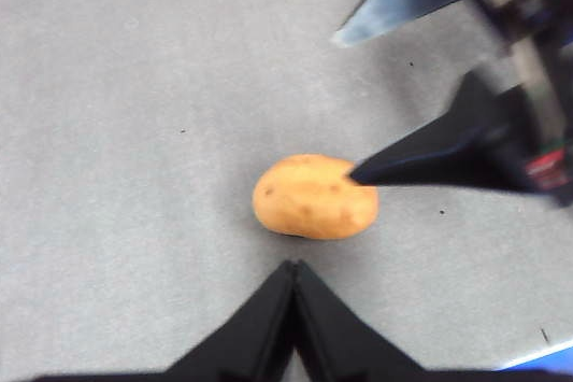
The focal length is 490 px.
[request] How far does the hand have to reach forward to get level with the potato?
A: 0.31m B: 0.78m C: 0.19m D: 0.49m
[reply] C
